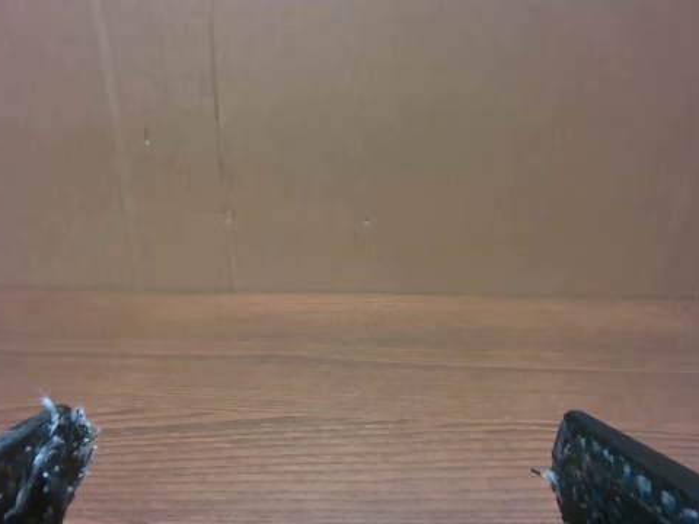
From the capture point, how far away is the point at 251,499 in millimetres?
369

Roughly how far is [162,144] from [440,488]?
519 mm

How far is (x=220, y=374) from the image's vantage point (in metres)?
0.51

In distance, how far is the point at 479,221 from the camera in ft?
2.11

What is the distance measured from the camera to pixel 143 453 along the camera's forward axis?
408 mm

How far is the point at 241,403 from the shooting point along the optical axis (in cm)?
47.0

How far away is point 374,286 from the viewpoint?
68.6cm

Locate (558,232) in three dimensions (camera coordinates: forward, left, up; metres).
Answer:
(0.647, -0.280, 0.040)

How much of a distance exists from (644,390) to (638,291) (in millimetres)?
230

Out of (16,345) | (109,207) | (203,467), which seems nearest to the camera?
(203,467)

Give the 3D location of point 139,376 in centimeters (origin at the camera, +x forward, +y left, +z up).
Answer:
(50.6, 23.1, -12.5)

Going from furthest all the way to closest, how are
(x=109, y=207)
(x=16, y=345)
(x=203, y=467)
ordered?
(x=109, y=207) > (x=16, y=345) > (x=203, y=467)

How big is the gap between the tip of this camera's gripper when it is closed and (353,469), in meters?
0.33

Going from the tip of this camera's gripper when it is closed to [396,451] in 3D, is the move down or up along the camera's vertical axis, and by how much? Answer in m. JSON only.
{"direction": "down", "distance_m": 0.133}

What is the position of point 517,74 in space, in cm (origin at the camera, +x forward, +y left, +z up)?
(57.0, -20.0, 22.3)

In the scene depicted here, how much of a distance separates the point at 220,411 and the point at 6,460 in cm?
41.6

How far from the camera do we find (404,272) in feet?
2.22

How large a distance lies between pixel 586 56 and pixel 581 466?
596mm

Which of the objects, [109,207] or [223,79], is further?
[109,207]

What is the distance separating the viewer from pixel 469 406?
18.52 inches

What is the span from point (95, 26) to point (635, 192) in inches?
27.94

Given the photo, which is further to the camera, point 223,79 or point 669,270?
point 669,270

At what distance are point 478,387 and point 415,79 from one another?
364mm

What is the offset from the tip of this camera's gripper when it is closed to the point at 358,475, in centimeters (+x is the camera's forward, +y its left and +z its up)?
(29.9, -1.3, -14.3)

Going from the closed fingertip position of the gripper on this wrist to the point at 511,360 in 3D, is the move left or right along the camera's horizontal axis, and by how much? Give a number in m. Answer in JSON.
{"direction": "right", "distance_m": 0.188}

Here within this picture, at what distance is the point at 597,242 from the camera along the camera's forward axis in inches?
25.65

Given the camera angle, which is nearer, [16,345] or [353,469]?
[353,469]
